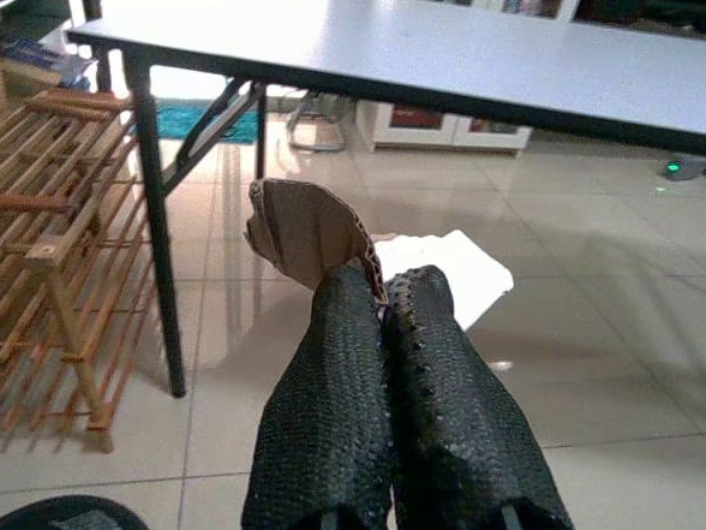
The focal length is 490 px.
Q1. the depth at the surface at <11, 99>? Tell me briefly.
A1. Depth: 102.9 centimeters.

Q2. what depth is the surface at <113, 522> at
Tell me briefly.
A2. It's about 56.9 centimeters away.

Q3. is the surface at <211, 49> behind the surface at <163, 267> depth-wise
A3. nope

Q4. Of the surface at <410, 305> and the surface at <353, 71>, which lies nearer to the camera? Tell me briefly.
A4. Should be the surface at <410, 305>.

